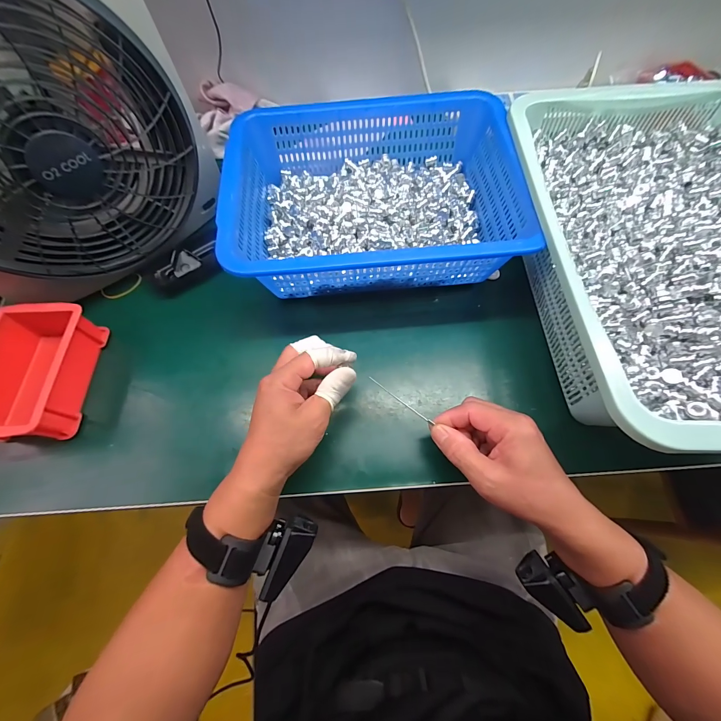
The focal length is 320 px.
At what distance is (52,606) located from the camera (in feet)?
3.556

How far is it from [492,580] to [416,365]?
29.5 centimetres

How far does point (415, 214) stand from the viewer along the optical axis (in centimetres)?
41.4

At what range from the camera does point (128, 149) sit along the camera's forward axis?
0.338 metres

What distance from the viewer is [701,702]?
0.238 metres

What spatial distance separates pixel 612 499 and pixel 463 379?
3.843 feet

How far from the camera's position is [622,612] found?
0.246 m

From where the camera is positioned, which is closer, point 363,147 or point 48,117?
point 48,117

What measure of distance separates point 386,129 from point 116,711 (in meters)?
0.637

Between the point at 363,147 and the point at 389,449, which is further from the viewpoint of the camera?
the point at 363,147

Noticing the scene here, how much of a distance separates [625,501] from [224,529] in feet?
4.471

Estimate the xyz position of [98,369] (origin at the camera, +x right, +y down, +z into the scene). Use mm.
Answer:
(-320, 12, 385)

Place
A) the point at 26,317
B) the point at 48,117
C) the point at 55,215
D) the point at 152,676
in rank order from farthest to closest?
the point at 26,317, the point at 55,215, the point at 48,117, the point at 152,676

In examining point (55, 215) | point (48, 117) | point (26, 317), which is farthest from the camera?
point (26, 317)

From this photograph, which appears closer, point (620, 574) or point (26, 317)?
point (620, 574)

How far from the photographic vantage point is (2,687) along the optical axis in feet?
3.249

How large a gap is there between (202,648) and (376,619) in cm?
25.0

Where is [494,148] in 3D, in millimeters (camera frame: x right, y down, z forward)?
(171, -271, 404)

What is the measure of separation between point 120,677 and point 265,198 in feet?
1.635

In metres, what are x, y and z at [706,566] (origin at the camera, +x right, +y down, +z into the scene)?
(1.260, 0.748, 1.148)

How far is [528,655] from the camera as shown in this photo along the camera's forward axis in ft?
1.206

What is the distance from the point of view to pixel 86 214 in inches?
14.44

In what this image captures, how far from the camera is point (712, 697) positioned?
23.1cm
